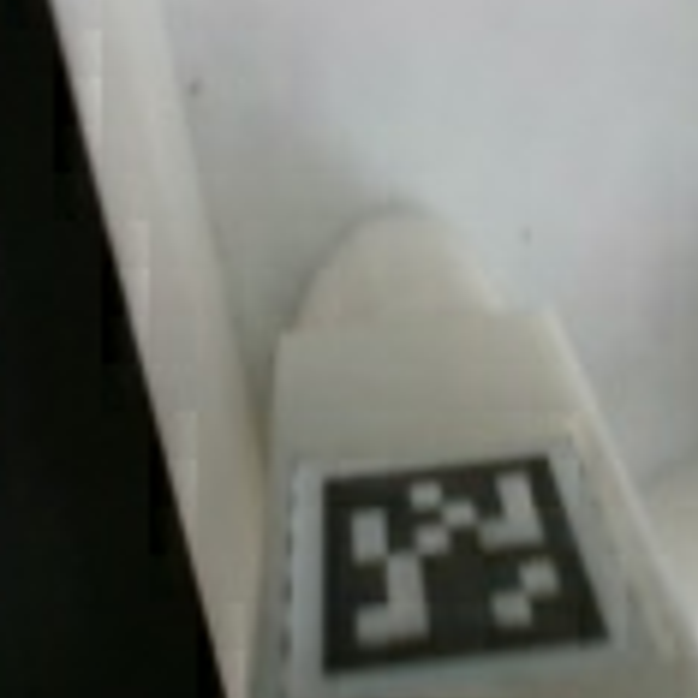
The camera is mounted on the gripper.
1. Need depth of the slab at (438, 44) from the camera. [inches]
5.2
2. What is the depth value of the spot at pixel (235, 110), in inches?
5.2
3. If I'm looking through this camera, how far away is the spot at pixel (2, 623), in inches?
5.6
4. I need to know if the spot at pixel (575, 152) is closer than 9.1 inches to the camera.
yep
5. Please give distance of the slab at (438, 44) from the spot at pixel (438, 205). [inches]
0.5
